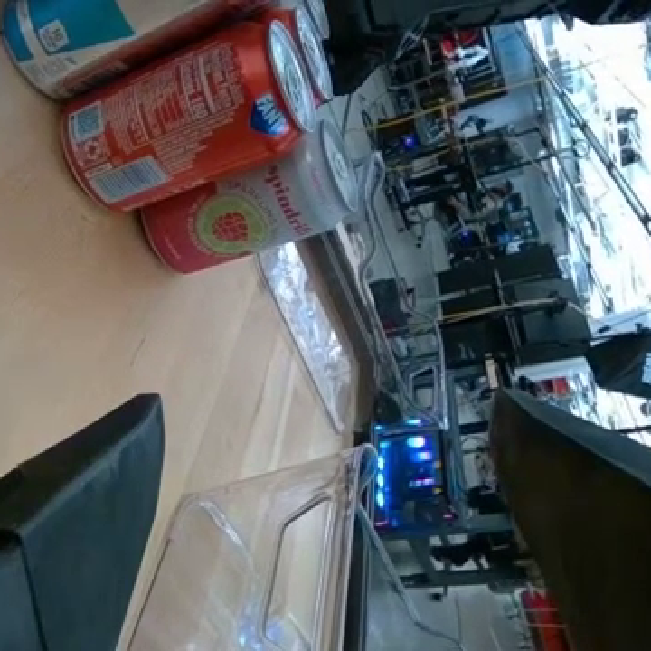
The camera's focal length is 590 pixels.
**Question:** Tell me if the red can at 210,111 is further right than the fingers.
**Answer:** no

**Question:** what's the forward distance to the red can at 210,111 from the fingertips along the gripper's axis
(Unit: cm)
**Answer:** 18.4

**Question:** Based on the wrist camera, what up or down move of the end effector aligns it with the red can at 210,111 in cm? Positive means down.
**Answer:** -5.1

